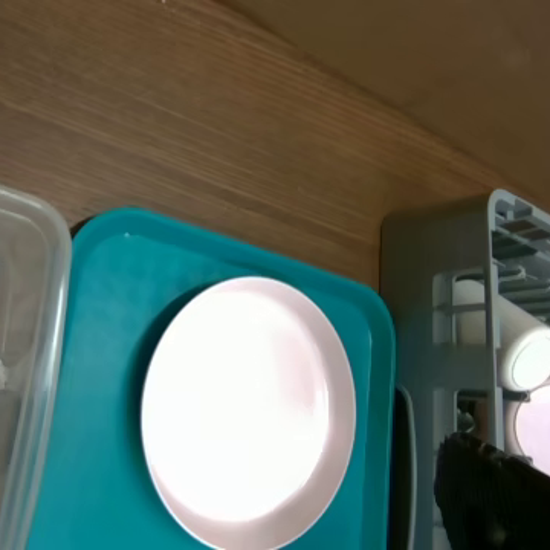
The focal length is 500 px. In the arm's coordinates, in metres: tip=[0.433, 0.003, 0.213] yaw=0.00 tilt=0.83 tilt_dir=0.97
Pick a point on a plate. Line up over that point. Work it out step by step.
Plate: pixel (249, 402)
Spot straight below the gripper: (38, 412)
Gap right in the image ≈ 0.178 m
Gap up in the image ≈ -0.003 m
Image right, in the arm's axes = (cos(yaw), sin(yaw)) = (cos(0.00), sin(0.00)) = (1.000, 0.000)
Image up, in the arm's axes = (-sin(yaw), cos(yaw)) = (0.000, 1.000)
Move = gap right · image right + gap up · image up = 0.178 · (1.000, 0.000) + (-0.003) · (0.000, 1.000) = (0.178, -0.003) m
Target = tip + move = (0.433, 0.003) + (0.178, -0.003) = (0.611, 0.000) m
Distance to move = √(0.178² + (-0.003)²) = 0.178 m
Already lined up (within 0.02 m)? 0.178 ≥ 0.02, so no
